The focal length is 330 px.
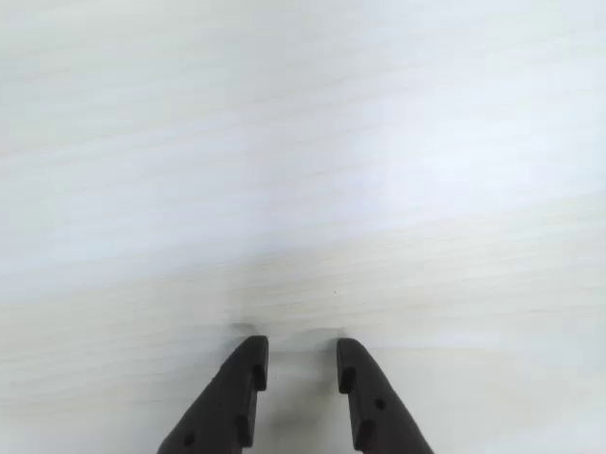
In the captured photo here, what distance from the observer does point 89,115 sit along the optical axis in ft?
0.40

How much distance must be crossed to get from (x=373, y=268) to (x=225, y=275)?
5.4 cm

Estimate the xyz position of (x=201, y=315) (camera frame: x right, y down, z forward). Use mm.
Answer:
(-38, 33, 119)

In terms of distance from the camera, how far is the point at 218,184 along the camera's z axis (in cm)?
12.1

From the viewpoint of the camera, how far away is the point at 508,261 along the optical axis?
0.401 ft

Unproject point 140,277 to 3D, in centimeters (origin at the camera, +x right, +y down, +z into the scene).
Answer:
(-6.1, 1.9, 12.0)

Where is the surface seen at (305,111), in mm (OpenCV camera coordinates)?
(1, -41, 123)

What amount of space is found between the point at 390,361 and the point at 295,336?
1.38 inches

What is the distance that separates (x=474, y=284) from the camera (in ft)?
0.40

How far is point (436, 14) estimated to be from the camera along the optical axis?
0.12m

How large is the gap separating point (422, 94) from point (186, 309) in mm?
115

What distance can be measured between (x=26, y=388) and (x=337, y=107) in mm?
159

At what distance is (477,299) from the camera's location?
12.2cm

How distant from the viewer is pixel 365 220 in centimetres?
12.1

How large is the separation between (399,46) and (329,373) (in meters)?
0.12

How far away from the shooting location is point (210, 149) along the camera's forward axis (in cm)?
12.2

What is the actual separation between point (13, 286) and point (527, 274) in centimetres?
18.9

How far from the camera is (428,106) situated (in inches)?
4.87
